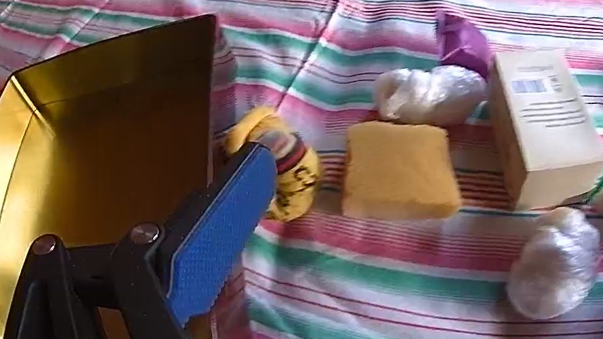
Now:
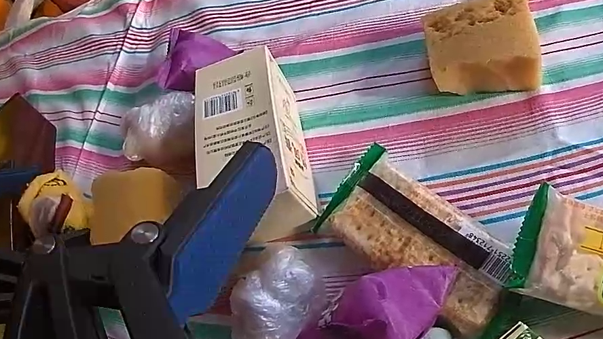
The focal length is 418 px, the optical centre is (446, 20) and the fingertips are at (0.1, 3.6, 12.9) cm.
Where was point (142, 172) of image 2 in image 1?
[424, 129]
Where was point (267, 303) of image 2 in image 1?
[574, 249]
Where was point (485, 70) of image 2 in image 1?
out of view
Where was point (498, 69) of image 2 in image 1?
out of view
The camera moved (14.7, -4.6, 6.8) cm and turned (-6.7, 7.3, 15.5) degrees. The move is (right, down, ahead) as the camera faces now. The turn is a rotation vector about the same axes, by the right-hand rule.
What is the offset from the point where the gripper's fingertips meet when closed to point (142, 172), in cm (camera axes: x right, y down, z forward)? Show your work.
Match in image 1: (424, 129)
Lens distortion: too large to triangulate
Depth ≈ 18.4 cm
Right of the camera ≈ -17.7 cm
Down from the camera ≈ 8.9 cm
Offset = (right, down, depth) − fingertips = (-17.7, 8.9, 18.4) − (0.1, 3.6, 12.9) = (-17.8, 5.3, 5.5) cm
Is that point where the fingertips would close? no
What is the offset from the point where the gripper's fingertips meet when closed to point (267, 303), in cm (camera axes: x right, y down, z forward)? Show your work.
Match in image 1: (574, 249)
Lens distortion: too large to triangulate
Depth ≈ 14.0 cm
Right of the camera ≈ -7.9 cm
Down from the camera ≈ 12.5 cm
Offset = (right, down, depth) − fingertips = (-7.9, 12.5, 14.0) − (0.1, 3.6, 12.9) = (-8.0, 8.9, 1.1) cm
Is that point where the fingertips would close? no
